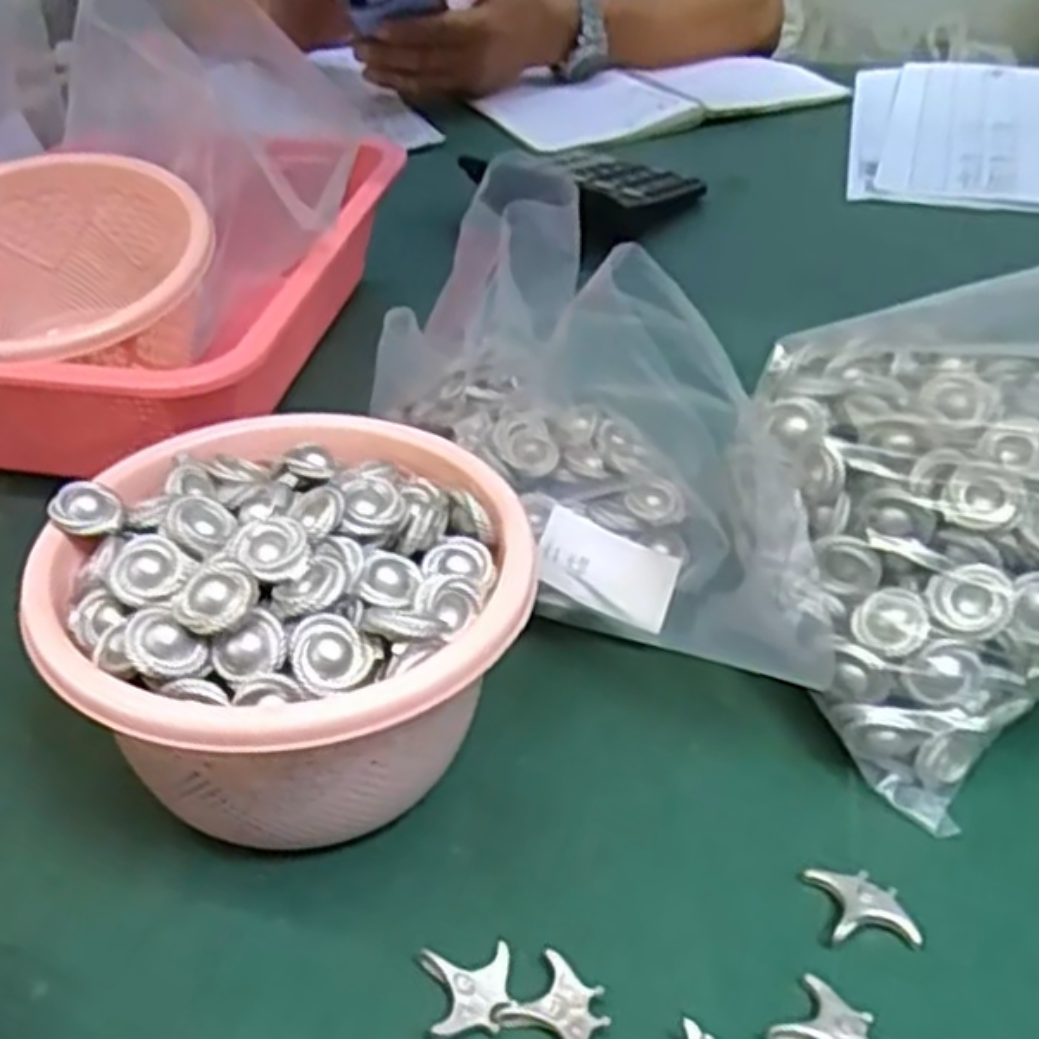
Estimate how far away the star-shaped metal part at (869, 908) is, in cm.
30.8
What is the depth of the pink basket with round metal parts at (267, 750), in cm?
34.9
